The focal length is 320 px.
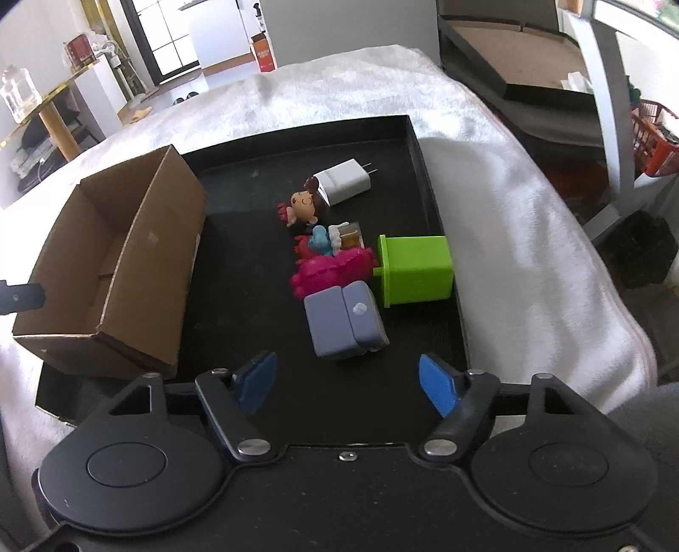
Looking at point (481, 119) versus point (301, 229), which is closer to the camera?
point (301, 229)

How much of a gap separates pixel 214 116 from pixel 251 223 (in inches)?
13.39

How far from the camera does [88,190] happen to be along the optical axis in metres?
0.25

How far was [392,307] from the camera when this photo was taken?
213mm

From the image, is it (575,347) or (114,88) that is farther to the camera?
(114,88)

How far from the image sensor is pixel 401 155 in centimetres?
30.2

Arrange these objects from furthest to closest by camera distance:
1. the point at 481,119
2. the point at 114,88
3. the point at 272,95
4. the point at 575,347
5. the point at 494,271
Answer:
1. the point at 114,88
2. the point at 272,95
3. the point at 481,119
4. the point at 494,271
5. the point at 575,347

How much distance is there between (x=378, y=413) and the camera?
176mm

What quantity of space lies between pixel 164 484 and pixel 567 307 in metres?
0.23

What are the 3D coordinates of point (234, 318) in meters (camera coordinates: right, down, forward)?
(-0.085, 0.029, 0.225)

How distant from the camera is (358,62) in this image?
0.48 m

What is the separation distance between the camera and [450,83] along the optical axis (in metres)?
0.38

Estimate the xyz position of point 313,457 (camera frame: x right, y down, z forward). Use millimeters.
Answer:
(-7, 35, 55)

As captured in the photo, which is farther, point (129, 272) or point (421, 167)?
point (421, 167)

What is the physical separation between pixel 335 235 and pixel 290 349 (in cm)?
8.9

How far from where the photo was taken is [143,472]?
41mm

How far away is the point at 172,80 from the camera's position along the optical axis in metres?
2.09

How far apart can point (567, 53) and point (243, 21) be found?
2.19 meters

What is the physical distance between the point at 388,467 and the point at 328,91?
19.85 inches

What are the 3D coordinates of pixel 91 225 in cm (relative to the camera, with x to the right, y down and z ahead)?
(-28.3, -6.0, 25.8)

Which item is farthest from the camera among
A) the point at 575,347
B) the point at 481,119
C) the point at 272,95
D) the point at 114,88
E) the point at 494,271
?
the point at 114,88

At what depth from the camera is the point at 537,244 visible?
0.688 ft

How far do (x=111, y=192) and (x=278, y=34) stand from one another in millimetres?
1263
